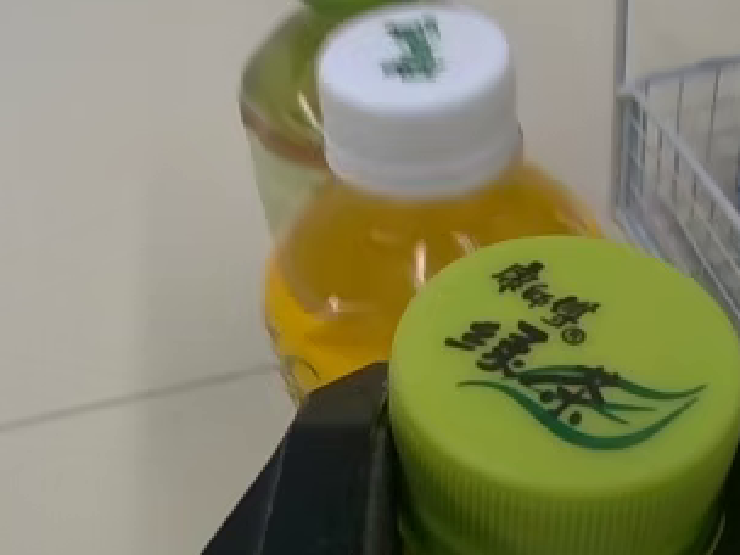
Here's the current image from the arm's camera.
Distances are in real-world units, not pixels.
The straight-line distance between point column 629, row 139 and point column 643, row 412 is 25.7 centimeters.
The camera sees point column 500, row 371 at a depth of 8.1 centimeters.
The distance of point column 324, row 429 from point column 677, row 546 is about 3.1 centimeters.
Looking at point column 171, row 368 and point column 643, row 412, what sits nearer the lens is point column 643, row 412.
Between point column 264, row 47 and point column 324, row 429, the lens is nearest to point column 324, row 429.
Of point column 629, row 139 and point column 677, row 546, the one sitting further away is point column 629, row 139.
